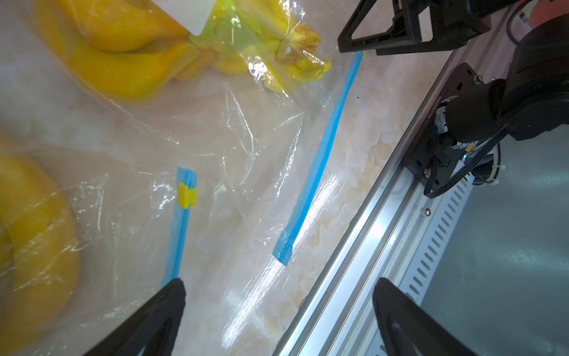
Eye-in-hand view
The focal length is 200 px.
Question: What's the fingertip-to-target distance if the target is the yellow banana at <119, 26>, in millimetres?
Answer: 211

